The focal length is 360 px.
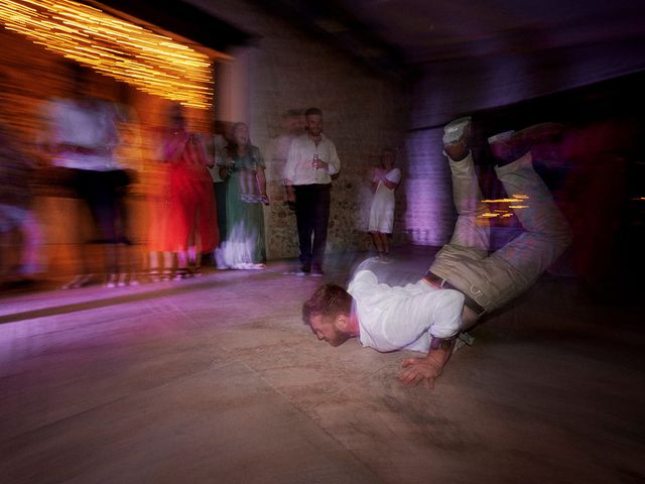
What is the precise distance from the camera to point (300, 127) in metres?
5.63

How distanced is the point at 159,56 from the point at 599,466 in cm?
589

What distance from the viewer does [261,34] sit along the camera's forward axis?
5363 mm

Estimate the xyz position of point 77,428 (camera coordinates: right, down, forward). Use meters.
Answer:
(-0.88, 0.67, 1.30)

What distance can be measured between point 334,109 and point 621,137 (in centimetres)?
425

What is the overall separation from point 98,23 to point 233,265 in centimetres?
330

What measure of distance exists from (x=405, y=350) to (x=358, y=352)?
0.86 feet

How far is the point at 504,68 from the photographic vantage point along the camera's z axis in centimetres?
614

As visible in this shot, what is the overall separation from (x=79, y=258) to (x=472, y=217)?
3.75m

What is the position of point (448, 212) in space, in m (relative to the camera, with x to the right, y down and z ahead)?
(2.46, -0.58, 7.08)

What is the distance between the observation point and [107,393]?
153 cm

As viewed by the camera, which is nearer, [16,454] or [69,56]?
[16,454]

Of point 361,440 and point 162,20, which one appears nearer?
point 361,440

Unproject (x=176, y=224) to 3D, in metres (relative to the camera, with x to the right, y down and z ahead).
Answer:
(-1.65, -0.20, 4.12)

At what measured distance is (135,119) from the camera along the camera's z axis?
3758 millimetres

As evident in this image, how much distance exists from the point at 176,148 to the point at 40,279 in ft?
6.02

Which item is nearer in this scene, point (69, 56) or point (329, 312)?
point (329, 312)

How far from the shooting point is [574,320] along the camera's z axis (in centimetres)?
258

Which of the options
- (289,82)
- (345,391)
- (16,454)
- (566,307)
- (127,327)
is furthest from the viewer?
(289,82)

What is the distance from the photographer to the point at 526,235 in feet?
6.52

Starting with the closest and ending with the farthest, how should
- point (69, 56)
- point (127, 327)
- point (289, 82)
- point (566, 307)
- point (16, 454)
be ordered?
1. point (16, 454)
2. point (127, 327)
3. point (566, 307)
4. point (69, 56)
5. point (289, 82)

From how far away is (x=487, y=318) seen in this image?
2549 mm

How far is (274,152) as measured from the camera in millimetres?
5531
